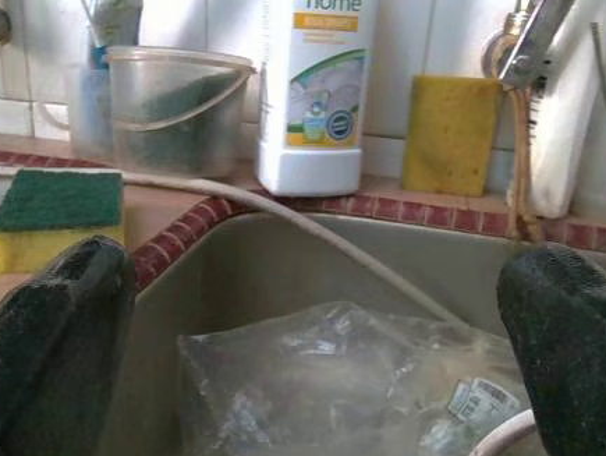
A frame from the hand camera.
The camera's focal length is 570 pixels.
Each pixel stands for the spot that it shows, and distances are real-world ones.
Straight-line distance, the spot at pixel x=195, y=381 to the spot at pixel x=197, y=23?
31.3 centimeters
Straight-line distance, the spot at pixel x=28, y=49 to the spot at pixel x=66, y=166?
14.9 centimeters
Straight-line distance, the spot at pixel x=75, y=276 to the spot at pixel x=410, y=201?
37.4 centimeters
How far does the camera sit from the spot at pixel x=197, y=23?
49.2 centimeters
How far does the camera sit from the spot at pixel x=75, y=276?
7.7 centimeters
